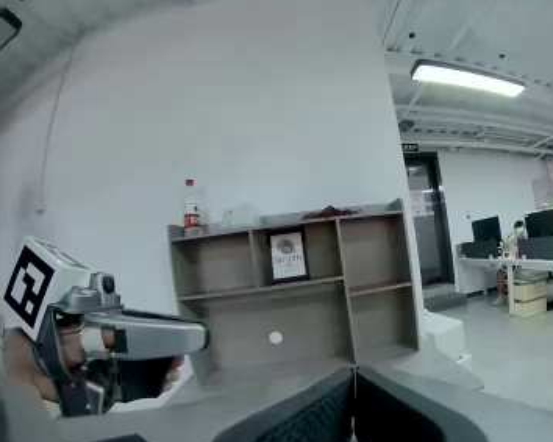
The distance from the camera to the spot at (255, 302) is 968 millimetres.
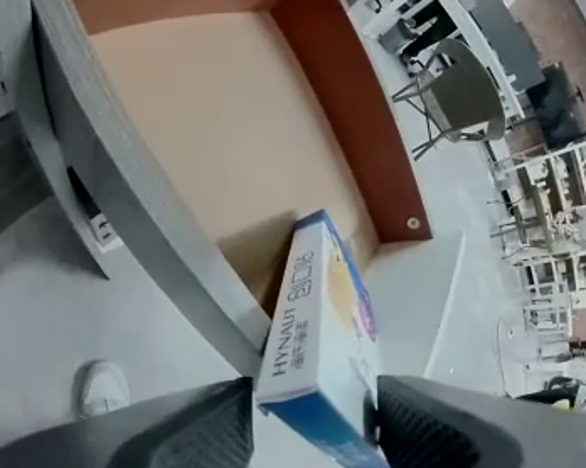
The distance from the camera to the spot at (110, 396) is 448 millimetres.
